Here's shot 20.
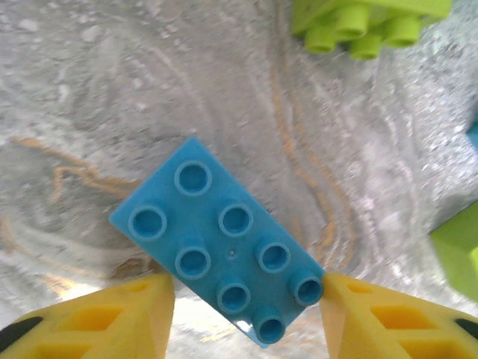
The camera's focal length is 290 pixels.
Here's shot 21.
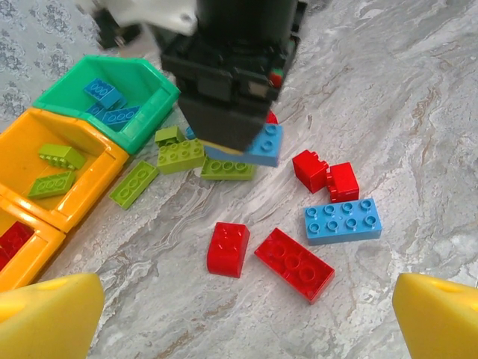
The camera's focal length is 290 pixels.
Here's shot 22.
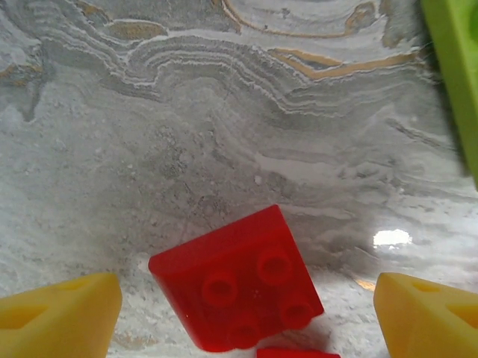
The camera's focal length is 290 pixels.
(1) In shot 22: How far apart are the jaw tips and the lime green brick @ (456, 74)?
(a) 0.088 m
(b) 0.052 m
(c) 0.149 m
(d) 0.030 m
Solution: (a) 0.088 m
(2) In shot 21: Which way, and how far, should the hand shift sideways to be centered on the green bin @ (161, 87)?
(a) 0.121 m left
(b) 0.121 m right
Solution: (a) 0.121 m left
